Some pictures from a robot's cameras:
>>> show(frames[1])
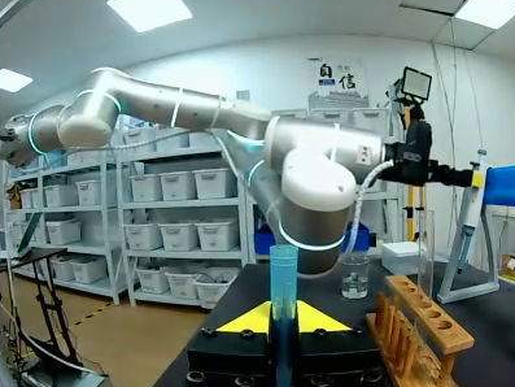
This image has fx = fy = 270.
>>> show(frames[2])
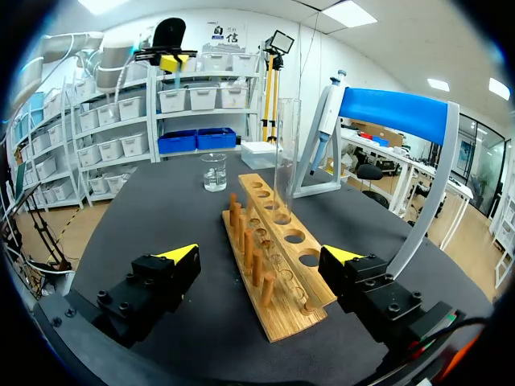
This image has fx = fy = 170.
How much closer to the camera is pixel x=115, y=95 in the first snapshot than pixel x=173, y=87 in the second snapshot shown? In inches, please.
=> 41.5 inches
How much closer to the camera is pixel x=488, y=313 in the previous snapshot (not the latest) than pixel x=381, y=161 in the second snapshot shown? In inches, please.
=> 89.1 inches
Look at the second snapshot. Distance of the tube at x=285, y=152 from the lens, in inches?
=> 6.0 inches
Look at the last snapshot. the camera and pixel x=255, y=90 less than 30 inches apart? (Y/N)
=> N
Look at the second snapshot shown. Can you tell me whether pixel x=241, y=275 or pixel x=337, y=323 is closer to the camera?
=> pixel x=337, y=323
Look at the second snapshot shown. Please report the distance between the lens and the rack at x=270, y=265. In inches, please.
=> 8.1 inches
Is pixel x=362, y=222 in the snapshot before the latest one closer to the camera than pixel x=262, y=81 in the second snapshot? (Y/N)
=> N
